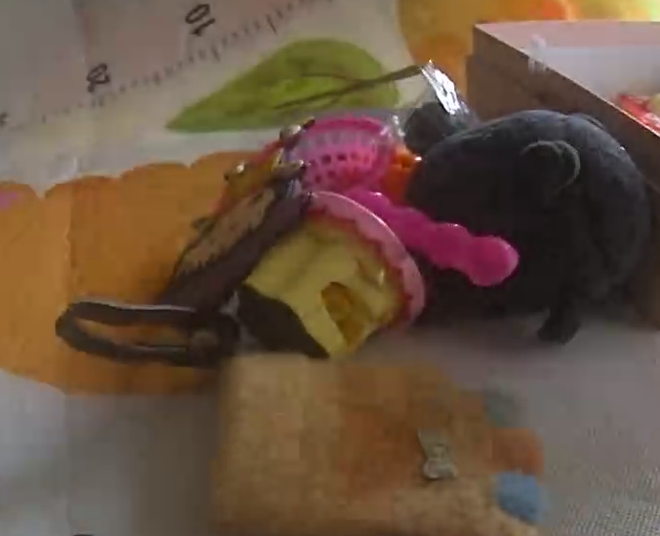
1. Say the depth of point x=360, y=134.
281 mm
2. is point x=114, y=37 closer than 1400 mm to the camera
yes
3. Depth estimate for point x=22, y=128, please.
539 mm
4. What's the distance from my viewpoint to point x=258, y=372?
199 mm
5. how far between point x=621, y=235 and point x=258, y=372
122 mm
6. Determine the distance from point x=114, y=37 to point x=12, y=22.
124 mm
7. How far away does point x=12, y=22 sit from the point where this was shot?
611 mm
